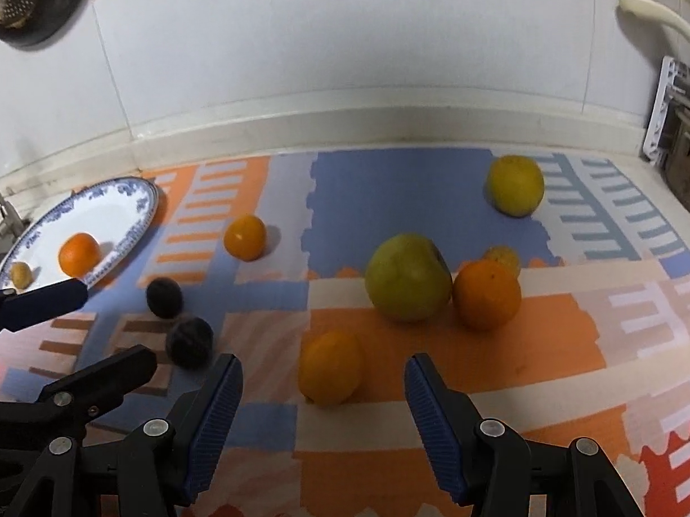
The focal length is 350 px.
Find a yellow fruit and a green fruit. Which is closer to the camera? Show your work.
Yellow fruit: pixel (513, 178), depth ≈ 22.8 cm
Green fruit: pixel (407, 277), depth ≈ 16.7 cm
Depths: 16.7 < 22.8
Answer: green fruit
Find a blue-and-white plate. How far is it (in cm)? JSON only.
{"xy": [116, 211], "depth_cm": 32.2}
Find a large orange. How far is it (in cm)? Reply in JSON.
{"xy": [485, 289], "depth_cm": 16.7}
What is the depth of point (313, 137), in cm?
37.0
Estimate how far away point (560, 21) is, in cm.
24.6
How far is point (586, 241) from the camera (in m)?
0.224
